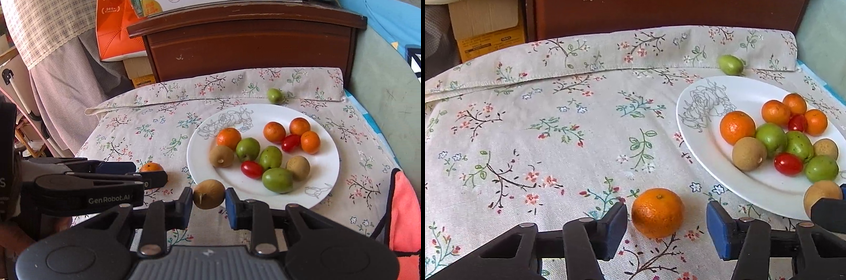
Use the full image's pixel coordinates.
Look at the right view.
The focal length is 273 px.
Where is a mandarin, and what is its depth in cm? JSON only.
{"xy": [657, 212], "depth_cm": 15.9}
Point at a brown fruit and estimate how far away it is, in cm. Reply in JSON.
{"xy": [819, 194], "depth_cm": 14.1}
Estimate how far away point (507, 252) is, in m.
0.075
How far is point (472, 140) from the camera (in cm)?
19.7
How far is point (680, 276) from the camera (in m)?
0.156
